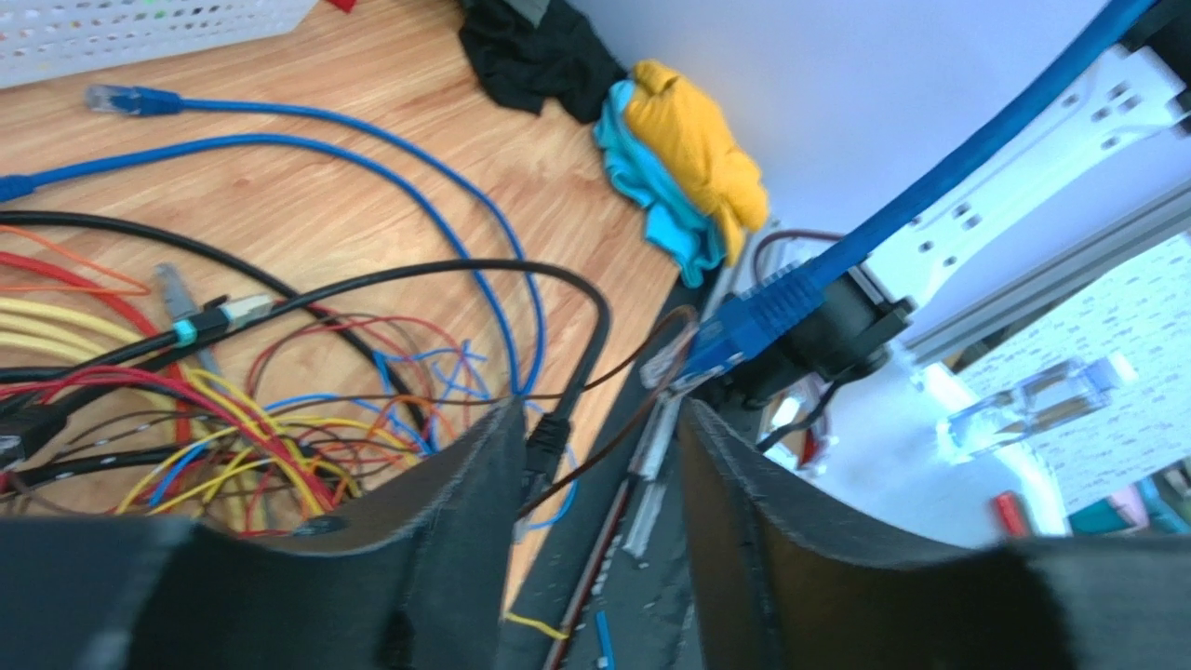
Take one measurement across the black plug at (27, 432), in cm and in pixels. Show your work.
Physical size ~ 1.6 cm
Endpoints: (16, 410), (38, 451)
Size in pixels = sqrt((38 - 16)**2 + (451 - 410)**2) = 47 px
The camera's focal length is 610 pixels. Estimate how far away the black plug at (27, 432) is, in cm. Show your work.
Distance = focal length * physical size / size in pixels = 610 * 1.6 / 47 = 20.8 cm
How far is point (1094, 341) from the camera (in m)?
1.96
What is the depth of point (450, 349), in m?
0.37
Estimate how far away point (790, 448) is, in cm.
51.4
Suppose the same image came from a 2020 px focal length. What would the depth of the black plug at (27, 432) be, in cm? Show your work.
Distance = focal length * physical size / size in pixels = 2020 * 1.6 / 47 = 68.8 cm
